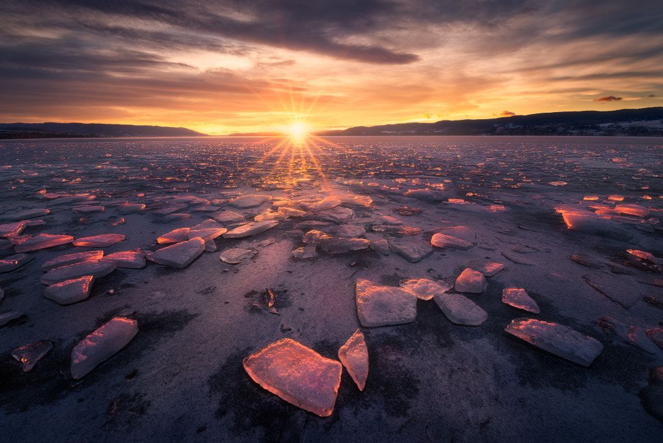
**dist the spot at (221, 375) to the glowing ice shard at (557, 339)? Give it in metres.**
Roughly 1.108 m in a straight line.

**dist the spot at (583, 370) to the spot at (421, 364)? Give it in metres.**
Roughly 0.503 m in a straight line.

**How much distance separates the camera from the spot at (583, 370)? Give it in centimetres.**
Roughly 95.3 cm from the viewpoint.

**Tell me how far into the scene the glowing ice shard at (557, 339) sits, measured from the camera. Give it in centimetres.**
It's about 103.0 cm away.

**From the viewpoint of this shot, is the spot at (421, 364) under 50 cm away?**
No

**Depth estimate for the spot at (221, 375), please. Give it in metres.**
Approximately 0.936 m.

